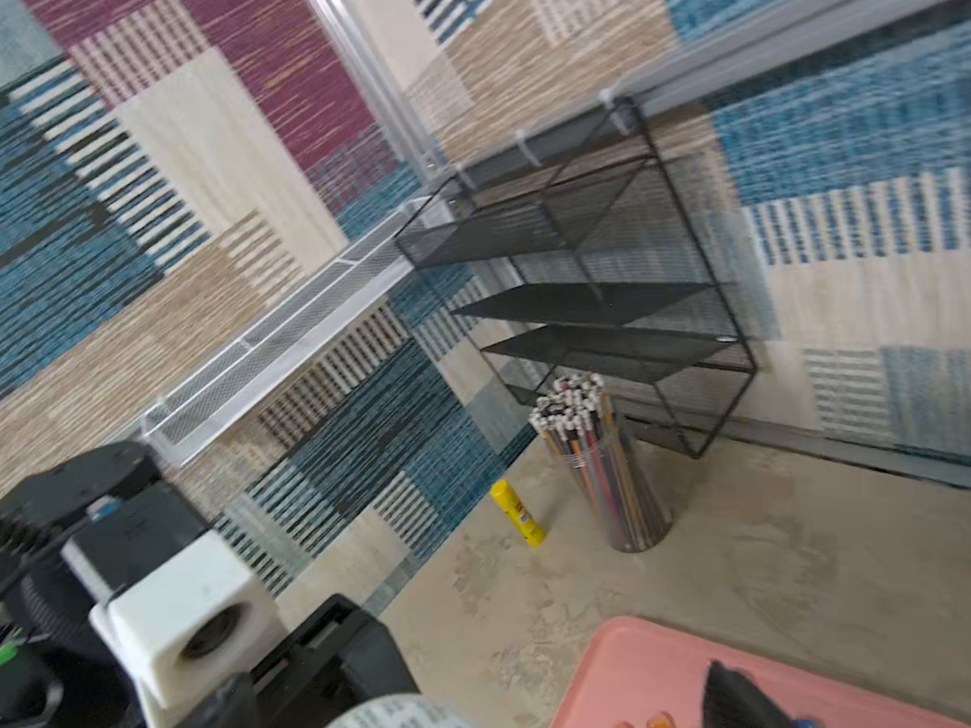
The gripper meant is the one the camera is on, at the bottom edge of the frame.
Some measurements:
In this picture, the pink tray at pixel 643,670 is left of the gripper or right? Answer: right
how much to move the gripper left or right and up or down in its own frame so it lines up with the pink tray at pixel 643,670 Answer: right 145 mm / down 325 mm
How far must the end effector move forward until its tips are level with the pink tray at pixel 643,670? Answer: 270 mm
